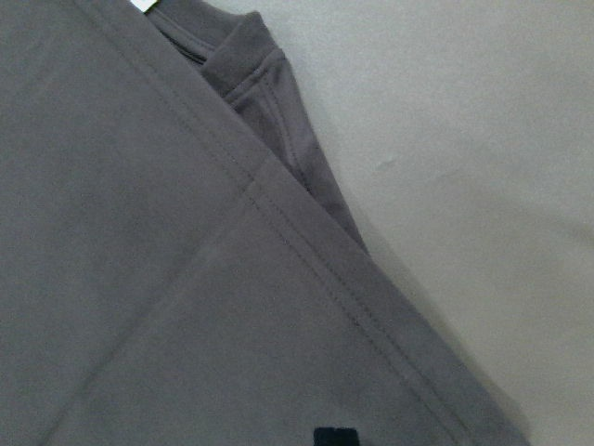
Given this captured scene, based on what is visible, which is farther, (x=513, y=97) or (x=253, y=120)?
(x=253, y=120)

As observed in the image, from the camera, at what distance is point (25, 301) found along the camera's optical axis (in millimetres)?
208

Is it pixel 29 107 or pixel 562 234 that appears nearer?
pixel 562 234

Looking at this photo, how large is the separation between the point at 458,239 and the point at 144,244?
0.434 ft

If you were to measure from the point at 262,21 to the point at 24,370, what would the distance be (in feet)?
0.645

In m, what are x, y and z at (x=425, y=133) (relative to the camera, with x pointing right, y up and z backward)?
(0.049, 0.034, -0.165)

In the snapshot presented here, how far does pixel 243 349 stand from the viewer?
179 millimetres

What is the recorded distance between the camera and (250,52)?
0.177 m

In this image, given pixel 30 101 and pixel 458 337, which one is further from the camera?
pixel 30 101

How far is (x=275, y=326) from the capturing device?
17.5 cm

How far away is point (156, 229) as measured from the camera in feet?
0.623

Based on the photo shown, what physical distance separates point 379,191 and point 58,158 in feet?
0.494

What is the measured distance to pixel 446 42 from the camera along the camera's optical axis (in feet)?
0.535

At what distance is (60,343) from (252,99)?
14.5 cm

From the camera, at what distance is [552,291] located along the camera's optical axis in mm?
153

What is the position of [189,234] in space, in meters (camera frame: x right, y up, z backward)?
(-0.047, -0.006, -0.186)

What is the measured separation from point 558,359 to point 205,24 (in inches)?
7.53

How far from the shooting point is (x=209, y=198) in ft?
0.601

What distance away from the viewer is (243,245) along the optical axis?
17.9cm

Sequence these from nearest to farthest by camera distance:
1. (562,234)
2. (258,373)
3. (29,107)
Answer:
(562,234), (258,373), (29,107)

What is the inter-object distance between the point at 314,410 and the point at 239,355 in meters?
0.037

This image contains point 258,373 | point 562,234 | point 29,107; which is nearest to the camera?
point 562,234

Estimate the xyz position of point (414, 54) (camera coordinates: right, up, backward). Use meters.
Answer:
(0.045, 0.065, -0.166)
